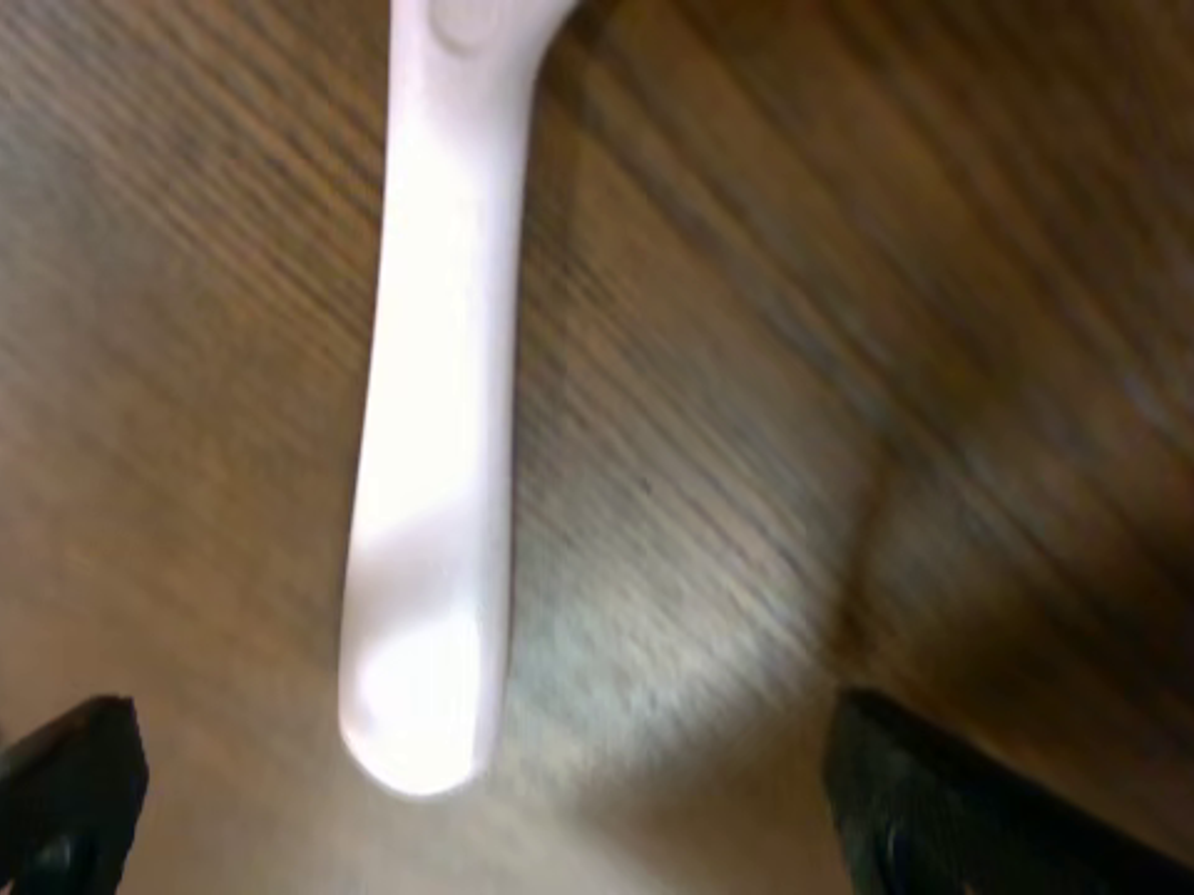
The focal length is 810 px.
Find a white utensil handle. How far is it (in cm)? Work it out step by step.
Location: (429, 533)
Opposite edges: (369, 388), (511, 399)
Span in pixels = √((511 - 369)² + (399 - 388)²) = 142 px
Physical span ≈ 1.5 cm
Distance = focal length · physical span / span in pixels = 810 · 1.5 / 142 = 8.6 cm
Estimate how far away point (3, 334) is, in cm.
9.0
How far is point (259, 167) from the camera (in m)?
0.076
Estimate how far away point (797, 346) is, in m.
0.079
